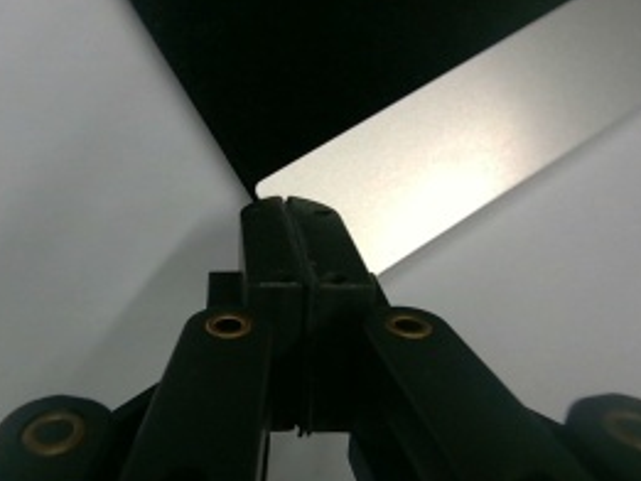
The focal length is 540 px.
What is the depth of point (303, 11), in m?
0.117
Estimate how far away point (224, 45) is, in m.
0.114
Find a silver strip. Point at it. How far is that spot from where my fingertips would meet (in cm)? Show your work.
Where the fingertips would meet: pixel (274, 244), depth ≈ 10.8 cm
Silver strip: pixel (494, 133), depth ≈ 12.0 cm
Forward = object depth − fingertip depth = 12.0 − 10.8 = 1.2 cm
Right of the fingertips ≈ 5.0 cm
Down from the fingertips ≈ -2.6 cm
Total distance = √(forward² + right² + down²) = √(1.2² + 5.0² + (-2.6)²) = 5.8 cm
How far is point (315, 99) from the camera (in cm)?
11.5
